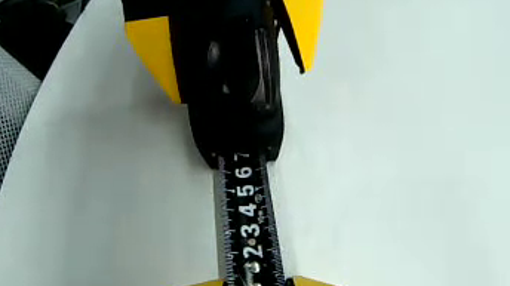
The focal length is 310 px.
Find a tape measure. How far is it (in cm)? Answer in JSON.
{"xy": [249, 233], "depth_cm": 12.8}
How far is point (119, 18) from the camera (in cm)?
27.3
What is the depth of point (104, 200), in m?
0.15
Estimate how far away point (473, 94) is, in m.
0.18
